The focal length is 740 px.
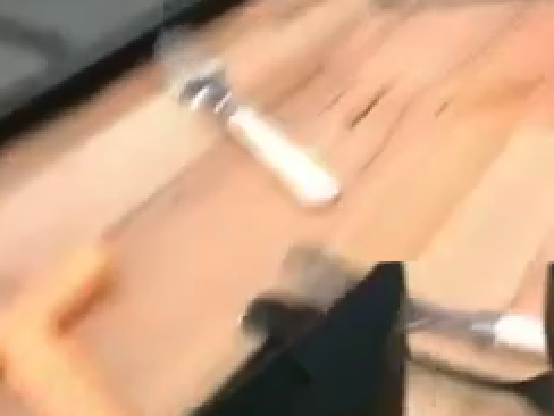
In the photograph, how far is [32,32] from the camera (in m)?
2.310

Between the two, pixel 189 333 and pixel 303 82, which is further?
pixel 303 82

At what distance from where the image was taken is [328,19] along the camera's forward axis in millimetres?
479

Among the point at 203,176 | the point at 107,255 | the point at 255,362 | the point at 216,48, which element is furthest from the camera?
the point at 216,48

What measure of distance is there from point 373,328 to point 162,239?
0.262 m

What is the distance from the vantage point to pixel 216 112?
1.340 feet

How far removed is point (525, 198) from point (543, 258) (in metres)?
0.038

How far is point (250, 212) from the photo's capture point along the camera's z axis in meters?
0.343

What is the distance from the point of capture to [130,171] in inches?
14.80

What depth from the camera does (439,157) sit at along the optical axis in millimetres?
358

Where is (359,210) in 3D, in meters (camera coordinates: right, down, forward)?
(0.039, 0.001, 0.336)

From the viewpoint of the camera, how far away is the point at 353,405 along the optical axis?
65 mm

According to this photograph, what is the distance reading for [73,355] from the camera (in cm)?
29.3

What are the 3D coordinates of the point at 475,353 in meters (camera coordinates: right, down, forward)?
(0.074, 0.054, 0.267)

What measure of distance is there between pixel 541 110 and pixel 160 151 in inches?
7.92

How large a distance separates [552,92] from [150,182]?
21.9 cm

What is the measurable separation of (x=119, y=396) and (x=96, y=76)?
216 millimetres

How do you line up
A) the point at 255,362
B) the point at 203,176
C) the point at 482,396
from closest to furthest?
1. the point at 482,396
2. the point at 255,362
3. the point at 203,176

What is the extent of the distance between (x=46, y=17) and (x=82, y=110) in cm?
211.3

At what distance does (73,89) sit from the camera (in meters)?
0.427

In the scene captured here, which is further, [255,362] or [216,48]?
[216,48]

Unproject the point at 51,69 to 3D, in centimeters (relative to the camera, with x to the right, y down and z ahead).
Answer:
(-12.3, -7.8, 43.3)

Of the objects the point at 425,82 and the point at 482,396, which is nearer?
the point at 482,396
